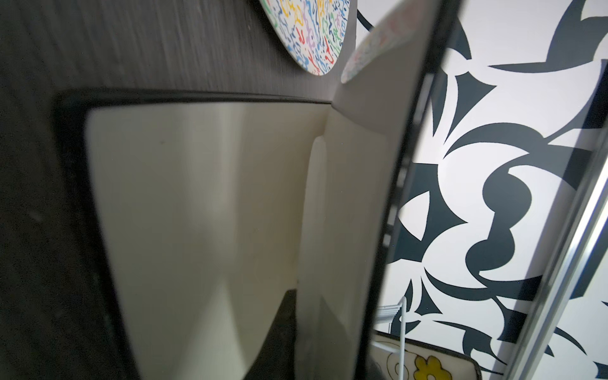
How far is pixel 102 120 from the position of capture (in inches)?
2.39

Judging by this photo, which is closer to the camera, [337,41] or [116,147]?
[116,147]

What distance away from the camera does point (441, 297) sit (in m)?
0.526

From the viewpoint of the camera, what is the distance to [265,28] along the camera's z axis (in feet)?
0.433

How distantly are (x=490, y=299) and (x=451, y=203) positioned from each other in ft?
0.784

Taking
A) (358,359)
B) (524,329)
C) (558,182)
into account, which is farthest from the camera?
(524,329)

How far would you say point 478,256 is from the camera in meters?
0.464

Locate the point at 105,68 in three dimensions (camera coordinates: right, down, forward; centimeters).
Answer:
(-6.1, -3.1, 6.2)

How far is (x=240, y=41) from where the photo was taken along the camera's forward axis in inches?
4.46

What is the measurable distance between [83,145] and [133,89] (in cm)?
2.3

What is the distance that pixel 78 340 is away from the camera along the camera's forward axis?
63 mm

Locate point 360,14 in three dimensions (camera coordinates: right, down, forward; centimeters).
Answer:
(8.9, -28.7, 39.1)

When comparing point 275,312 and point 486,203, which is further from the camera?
point 486,203

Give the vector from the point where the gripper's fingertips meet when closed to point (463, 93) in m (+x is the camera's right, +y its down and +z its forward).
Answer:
(0.272, -0.198, 0.286)

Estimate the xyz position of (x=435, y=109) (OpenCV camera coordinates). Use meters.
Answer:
(0.235, -0.128, 0.403)

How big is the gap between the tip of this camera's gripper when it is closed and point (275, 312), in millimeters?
84

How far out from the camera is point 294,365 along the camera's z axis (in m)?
0.069

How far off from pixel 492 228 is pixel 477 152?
15.8cm

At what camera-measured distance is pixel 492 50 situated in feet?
1.143

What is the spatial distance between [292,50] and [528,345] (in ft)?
2.291

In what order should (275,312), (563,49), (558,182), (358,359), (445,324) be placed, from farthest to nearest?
(445,324), (558,182), (563,49), (275,312), (358,359)

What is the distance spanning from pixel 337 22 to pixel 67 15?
0.785ft

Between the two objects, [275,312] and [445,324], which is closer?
[275,312]

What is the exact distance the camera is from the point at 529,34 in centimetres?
32.7

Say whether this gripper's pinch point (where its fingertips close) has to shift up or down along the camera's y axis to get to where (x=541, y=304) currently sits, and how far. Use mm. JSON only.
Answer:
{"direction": "down", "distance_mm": 177}

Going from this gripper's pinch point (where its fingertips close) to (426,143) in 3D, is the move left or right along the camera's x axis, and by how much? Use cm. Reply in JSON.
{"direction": "right", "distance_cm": 23.0}

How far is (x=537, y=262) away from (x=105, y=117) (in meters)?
0.652
